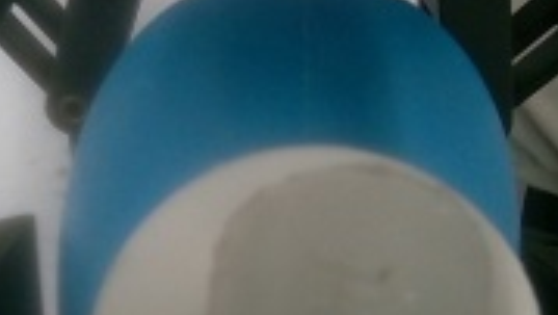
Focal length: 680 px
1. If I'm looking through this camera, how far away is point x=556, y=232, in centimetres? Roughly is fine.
54
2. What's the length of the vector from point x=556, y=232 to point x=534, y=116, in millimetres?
119
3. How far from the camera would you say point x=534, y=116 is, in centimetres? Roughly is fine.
47
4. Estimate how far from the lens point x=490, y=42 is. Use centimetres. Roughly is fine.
10
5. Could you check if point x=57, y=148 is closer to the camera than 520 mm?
yes
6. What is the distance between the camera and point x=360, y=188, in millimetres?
62
